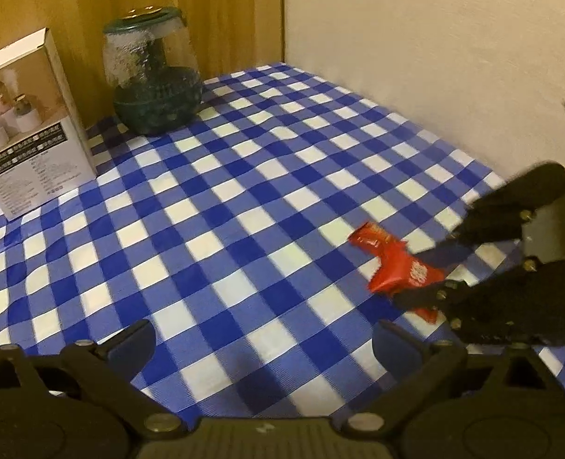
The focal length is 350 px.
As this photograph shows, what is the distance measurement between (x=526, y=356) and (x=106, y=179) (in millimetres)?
421

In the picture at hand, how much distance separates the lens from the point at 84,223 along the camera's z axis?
326 mm

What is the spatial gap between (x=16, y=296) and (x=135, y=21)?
337 mm

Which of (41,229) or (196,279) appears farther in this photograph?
(41,229)

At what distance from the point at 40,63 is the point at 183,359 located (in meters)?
0.314

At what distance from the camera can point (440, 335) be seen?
0.241 meters

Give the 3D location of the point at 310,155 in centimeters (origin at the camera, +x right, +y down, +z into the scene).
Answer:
(3.3, -8.7, 40.1)

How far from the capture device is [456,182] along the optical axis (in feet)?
1.211

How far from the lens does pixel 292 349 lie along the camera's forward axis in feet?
0.779

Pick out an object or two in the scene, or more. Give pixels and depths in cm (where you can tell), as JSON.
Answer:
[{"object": "held red packet", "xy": [403, 273], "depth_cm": 25.4}, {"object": "white wall", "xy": [435, 61], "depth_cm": 38.6}, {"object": "white carton", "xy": [22, 126], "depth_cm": 28.0}, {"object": "glass jar", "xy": [154, 74]}]

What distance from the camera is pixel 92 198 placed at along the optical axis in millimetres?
352

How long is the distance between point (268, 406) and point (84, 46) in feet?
1.631

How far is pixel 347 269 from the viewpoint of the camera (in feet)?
0.942

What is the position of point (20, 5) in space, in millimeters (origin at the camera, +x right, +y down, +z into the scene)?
(-335, -299, 281)

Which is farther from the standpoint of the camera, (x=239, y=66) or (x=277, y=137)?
(x=239, y=66)

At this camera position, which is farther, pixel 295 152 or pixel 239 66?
pixel 239 66

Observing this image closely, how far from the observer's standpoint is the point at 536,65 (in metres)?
0.274

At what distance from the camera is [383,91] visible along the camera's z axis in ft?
1.589
